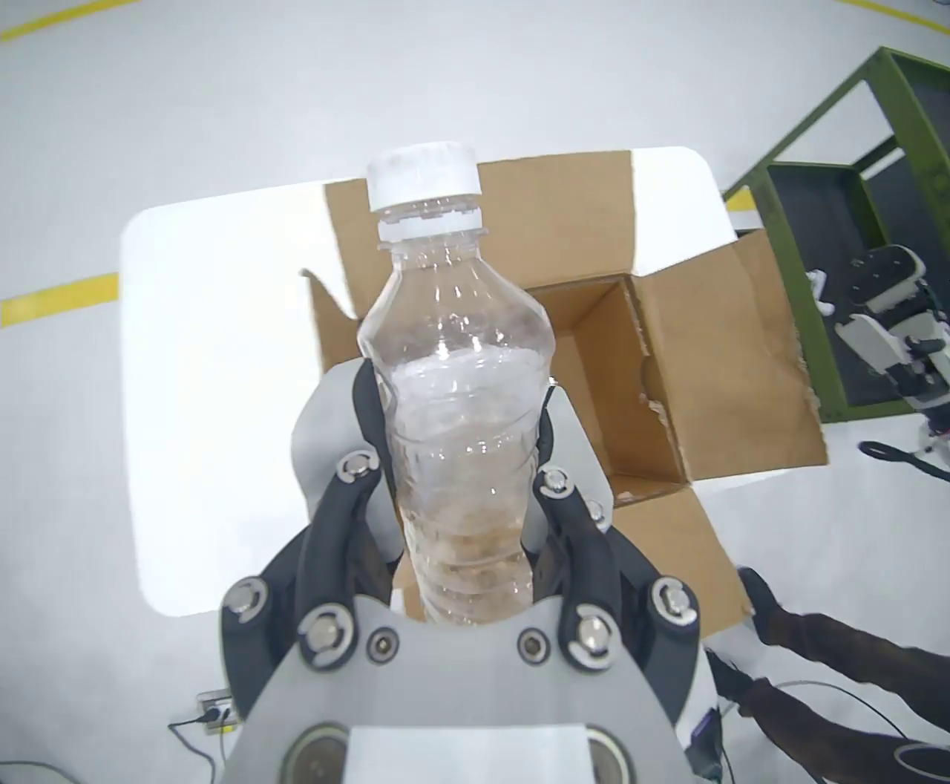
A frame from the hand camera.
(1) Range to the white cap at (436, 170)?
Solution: Around 9.6 centimeters.
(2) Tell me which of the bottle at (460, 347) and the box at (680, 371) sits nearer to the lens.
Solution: The bottle is closer.
